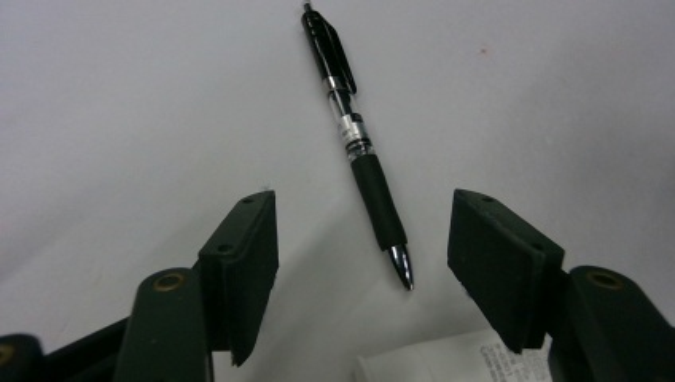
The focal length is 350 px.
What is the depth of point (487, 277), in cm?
8.2
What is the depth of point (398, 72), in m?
0.178
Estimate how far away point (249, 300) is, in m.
0.070
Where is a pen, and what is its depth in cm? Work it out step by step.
Location: (362, 150)
Endpoints: (346, 149), (370, 141)
Span in the image = √((370 − 346)² + (149 − 141)²) = 25 px
Real span ≈ 1.1 cm
Depth = focal length × real span / span in the image = 350 × 1.1 / 25 = 15.4 cm
